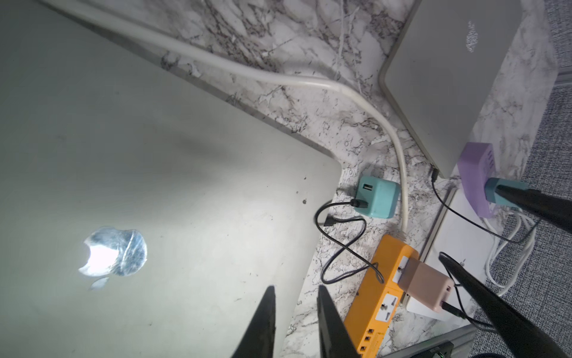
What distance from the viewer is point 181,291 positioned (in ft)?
0.462

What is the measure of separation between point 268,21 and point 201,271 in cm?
17.6

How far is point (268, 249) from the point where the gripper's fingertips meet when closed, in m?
0.077

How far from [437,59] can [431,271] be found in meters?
0.234

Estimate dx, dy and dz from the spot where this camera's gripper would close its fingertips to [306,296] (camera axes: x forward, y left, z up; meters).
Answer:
(0.124, -0.016, -0.067)

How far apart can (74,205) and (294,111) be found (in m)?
0.151

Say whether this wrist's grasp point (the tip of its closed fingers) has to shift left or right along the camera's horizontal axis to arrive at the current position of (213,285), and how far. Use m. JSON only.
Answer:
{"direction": "left", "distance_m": 0.060}

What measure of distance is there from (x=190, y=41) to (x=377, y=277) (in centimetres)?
28.7

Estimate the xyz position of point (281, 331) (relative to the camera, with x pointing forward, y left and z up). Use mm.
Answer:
(200, 11, -139)

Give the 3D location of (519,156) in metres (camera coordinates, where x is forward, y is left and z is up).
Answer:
(0.494, -0.562, 0.061)

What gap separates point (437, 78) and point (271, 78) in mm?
218

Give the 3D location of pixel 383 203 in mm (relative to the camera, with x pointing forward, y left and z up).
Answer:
(214, -98, -21)

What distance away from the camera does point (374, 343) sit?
0.837 ft

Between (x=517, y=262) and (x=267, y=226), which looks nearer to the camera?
(x=267, y=226)

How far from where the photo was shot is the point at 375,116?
200 millimetres

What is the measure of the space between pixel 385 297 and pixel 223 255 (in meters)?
0.208

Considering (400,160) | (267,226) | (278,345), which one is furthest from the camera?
(400,160)

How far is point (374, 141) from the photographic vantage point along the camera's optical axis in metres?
0.228

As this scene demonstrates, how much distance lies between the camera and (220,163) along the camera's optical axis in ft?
0.452

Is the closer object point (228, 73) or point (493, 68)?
point (228, 73)

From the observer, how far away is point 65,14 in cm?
9.6

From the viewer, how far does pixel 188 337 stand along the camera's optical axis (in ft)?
0.491

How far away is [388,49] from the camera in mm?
209

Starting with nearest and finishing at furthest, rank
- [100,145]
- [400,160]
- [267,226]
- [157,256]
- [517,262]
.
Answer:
[100,145] → [157,256] → [267,226] → [400,160] → [517,262]

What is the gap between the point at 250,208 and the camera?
0.509 ft

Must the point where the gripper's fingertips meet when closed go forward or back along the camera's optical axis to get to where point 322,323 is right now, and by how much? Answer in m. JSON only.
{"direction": "back", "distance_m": 0.025}

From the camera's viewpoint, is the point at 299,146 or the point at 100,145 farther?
the point at 299,146
